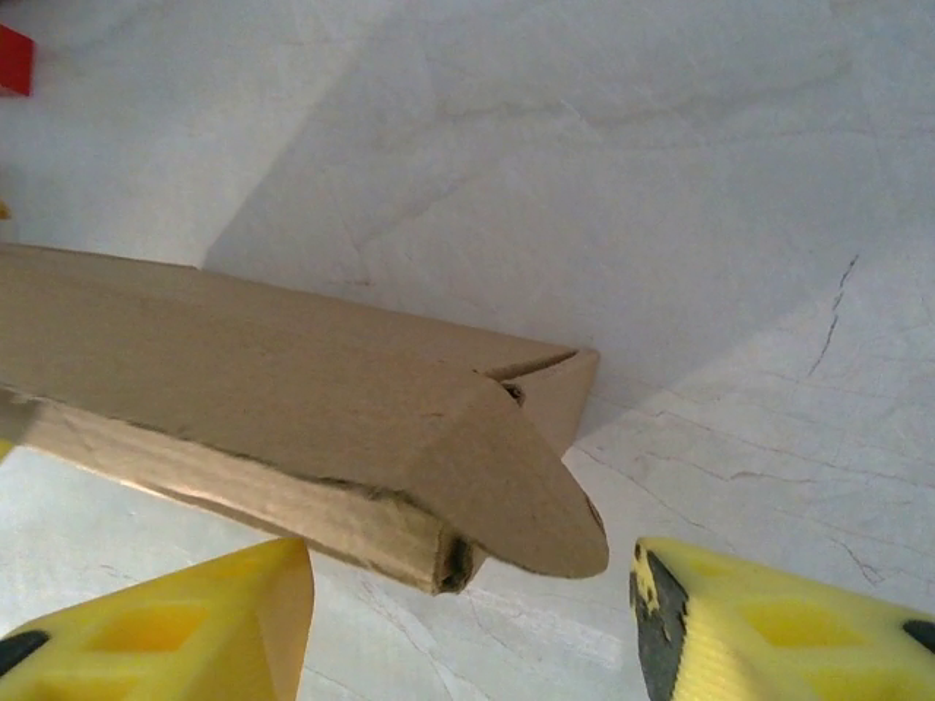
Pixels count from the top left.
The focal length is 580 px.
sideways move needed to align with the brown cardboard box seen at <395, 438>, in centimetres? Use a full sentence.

The horizontal offset in the image from the tool tip to the brown cardboard box seen at <395, 438> is 1.0 centimetres to the left.

